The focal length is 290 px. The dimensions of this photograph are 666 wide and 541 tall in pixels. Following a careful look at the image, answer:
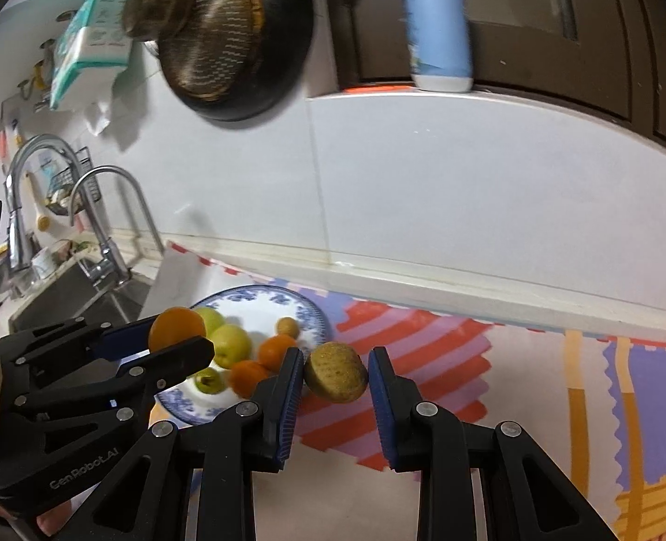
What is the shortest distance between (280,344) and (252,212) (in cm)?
19.7

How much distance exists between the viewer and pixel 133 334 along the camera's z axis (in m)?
0.137

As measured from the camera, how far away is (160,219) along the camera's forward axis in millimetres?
497

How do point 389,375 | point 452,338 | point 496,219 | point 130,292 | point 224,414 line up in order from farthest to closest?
point 130,292 > point 452,338 > point 496,219 > point 389,375 > point 224,414

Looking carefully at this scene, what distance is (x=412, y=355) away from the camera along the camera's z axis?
291mm

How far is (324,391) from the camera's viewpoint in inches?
4.41

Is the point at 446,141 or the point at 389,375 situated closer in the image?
the point at 389,375

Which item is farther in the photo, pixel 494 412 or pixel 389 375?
pixel 494 412

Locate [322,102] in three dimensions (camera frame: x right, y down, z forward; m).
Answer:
(-0.011, -0.171, 0.257)

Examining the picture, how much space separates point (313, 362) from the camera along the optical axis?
11.8 centimetres

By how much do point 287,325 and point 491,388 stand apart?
0.761ft

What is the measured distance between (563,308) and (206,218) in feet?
1.710

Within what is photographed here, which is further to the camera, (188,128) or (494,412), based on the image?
(188,128)

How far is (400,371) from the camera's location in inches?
10.85

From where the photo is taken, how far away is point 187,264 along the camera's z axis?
396 millimetres

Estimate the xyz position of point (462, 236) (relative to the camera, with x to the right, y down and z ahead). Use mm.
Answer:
(136, -36, 279)

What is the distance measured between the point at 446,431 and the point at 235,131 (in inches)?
14.44

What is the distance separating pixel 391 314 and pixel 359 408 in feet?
0.415

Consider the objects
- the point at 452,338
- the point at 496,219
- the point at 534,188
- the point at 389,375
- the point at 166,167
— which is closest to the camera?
the point at 389,375

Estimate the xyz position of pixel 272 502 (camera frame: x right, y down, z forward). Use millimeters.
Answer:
(-51, 190, 174)

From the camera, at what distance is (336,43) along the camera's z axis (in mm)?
265

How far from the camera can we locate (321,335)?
0.314 meters

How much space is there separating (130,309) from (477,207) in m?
0.586
